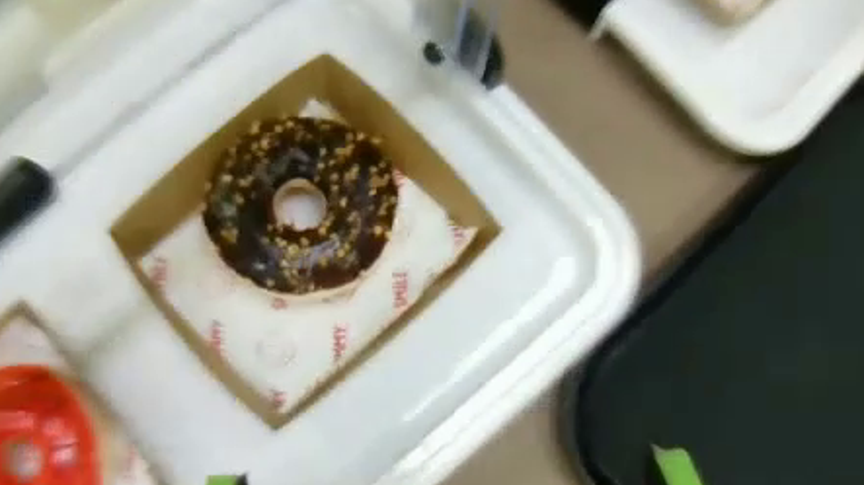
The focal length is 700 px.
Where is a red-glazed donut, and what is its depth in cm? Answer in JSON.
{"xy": [26, 462], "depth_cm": 31.1}
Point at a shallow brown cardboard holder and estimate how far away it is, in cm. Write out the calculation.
Location: (324, 80)
Edges: (184, 338), (418, 135)
Apparent span = sqrt((418 - 184)^2 + (338 - 135)^2) = 310 px
True span ≈ 15.1 cm
Depth = focal length * true span / apparent span = 700 * 15.1 / 310 = 34.1 cm
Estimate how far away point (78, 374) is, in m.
0.329
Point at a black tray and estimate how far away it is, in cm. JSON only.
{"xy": [824, 349], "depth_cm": 35.9}
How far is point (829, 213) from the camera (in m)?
0.373
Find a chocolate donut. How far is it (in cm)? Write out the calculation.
Location: (320, 154)
Edges: (207, 191), (392, 220)
Apparent span = sqrt((392 - 207)^2 + (220 - 191)^2) = 187 px
True span ≈ 8.9 cm
Depth = focal length * true span / apparent span = 700 * 8.9 / 187 = 33.3 cm
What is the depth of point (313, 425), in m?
0.339
